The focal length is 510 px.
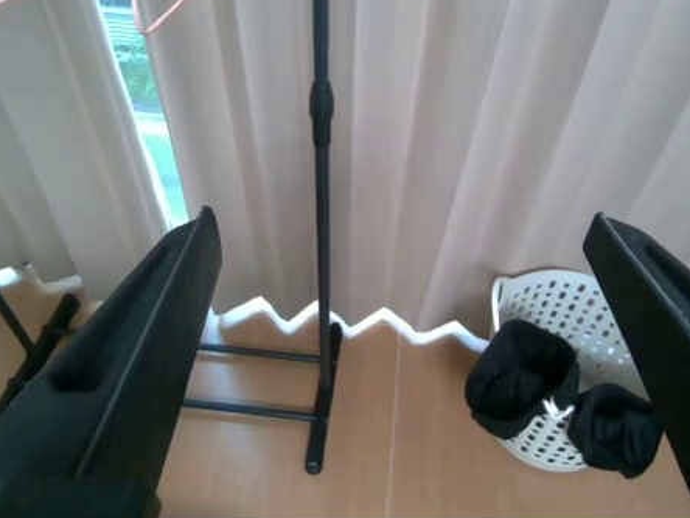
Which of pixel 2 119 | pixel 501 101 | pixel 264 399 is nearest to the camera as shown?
pixel 501 101

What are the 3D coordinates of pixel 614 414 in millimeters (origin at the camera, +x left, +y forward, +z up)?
(-501, 915, -288)

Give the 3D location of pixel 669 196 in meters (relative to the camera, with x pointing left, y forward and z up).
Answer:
(-0.648, 0.977, 0.124)

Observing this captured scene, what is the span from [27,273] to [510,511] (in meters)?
1.465

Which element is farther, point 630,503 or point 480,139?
point 630,503

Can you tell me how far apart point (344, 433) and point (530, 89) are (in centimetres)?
86.4

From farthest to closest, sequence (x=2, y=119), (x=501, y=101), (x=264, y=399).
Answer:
(x=264, y=399) > (x=2, y=119) > (x=501, y=101)

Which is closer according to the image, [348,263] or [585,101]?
[585,101]

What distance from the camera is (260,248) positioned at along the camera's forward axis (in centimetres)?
126.0

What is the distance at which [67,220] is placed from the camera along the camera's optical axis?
1.227 meters

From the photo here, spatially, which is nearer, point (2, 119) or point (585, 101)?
point (585, 101)

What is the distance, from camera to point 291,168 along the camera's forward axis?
3.517 feet

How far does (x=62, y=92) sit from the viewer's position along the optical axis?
1.028 m

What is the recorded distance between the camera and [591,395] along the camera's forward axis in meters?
0.933

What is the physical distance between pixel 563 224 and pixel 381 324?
59.2 cm

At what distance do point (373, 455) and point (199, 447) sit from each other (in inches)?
16.02

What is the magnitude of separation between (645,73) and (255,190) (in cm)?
76.4

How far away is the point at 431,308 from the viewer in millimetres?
1337

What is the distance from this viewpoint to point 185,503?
43.79 inches

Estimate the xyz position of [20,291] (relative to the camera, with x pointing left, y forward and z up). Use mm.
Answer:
(937, 1506, -94)

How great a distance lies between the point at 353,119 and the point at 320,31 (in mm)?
305

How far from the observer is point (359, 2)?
2.543 feet

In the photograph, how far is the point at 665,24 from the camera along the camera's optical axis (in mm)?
743
